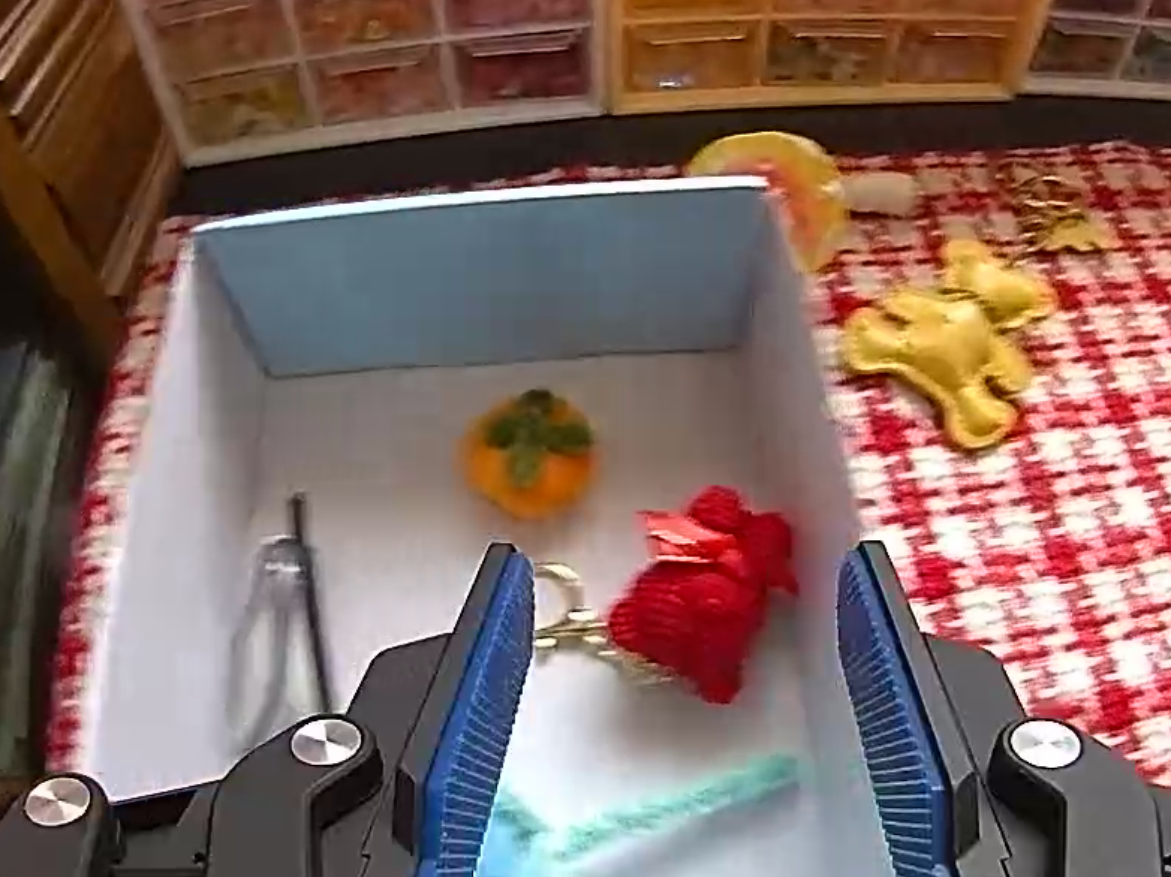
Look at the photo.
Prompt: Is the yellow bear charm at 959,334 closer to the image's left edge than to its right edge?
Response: no

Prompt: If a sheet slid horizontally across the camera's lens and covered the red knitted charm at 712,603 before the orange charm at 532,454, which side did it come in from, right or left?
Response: right

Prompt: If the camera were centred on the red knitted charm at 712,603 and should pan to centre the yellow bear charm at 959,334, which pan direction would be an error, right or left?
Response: left

